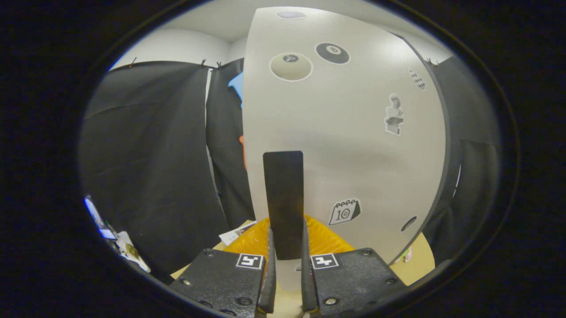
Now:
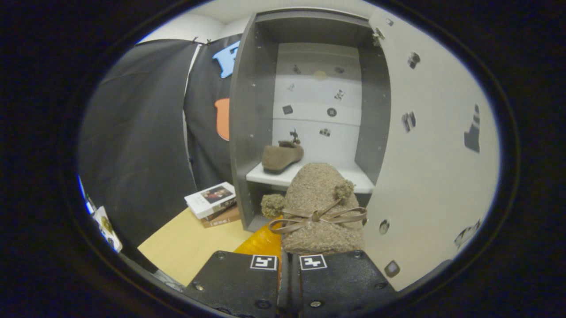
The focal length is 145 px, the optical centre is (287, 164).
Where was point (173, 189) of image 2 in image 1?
[204, 223]
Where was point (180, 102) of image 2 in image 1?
[202, 137]
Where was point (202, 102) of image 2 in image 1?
[225, 136]
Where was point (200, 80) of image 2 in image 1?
[219, 115]
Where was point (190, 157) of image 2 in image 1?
[219, 191]
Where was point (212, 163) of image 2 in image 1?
[240, 197]
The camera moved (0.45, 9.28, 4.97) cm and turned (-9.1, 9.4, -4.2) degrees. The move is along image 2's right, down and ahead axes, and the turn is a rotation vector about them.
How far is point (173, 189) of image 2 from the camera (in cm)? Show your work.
In image 1: (204, 223)
Lens distortion: too large to triangulate
Depth ≈ 78.9 cm
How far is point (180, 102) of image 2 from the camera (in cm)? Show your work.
In image 1: (202, 137)
Lens distortion: too large to triangulate
Depth ≈ 74.0 cm
